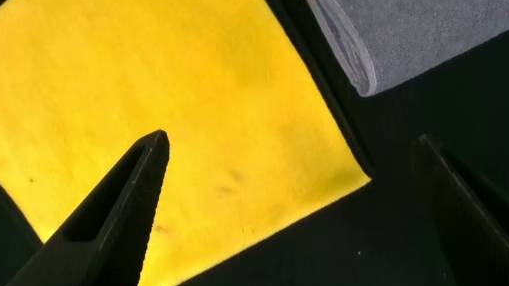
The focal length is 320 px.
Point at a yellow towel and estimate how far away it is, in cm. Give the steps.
Position in the image: (78, 71)
Edges: (8, 192), (285, 36)
Span in pixels = √((285 - 8)² + (192 - 36)²) = 318 px
Actual span ≈ 27.4 cm
Distance = focal length · actual span / span in pixels = 320 · 27.4 / 318 = 27.6 cm
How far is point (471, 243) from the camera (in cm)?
8.8
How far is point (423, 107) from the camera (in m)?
0.257
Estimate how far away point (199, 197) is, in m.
0.275
